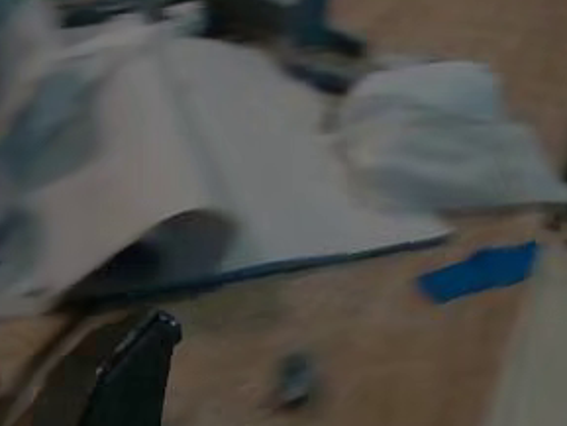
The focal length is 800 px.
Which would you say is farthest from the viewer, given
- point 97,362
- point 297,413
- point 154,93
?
point 154,93

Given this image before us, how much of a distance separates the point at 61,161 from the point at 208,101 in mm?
85

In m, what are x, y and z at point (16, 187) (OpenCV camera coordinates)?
(-0.105, -0.010, 0.327)

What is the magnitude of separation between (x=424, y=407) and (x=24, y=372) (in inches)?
4.90

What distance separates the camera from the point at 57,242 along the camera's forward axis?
0.299 metres

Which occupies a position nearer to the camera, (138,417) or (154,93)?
(138,417)

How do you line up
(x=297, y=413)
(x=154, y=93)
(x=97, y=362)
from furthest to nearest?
(x=154, y=93) > (x=297, y=413) > (x=97, y=362)

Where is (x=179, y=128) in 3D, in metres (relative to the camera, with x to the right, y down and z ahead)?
(-0.041, -0.035, 0.332)

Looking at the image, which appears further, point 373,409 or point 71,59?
point 71,59

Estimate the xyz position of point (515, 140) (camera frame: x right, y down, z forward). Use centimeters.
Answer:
(11.1, -3.5, 37.5)

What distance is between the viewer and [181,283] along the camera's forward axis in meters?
0.295

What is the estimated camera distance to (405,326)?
0.280 m

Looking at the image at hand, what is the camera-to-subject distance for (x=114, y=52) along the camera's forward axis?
0.392 metres

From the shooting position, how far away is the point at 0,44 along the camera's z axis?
1.271 ft

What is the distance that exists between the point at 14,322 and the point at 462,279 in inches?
6.32

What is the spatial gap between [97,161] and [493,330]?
6.50 inches

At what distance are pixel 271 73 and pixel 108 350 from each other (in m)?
0.353

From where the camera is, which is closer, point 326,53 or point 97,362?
point 97,362

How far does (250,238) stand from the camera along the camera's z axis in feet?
1.028

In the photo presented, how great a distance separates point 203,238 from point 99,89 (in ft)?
0.343

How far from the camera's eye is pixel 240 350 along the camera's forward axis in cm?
27.1

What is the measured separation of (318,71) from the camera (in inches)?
17.43

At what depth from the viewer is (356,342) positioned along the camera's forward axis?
0.897 feet
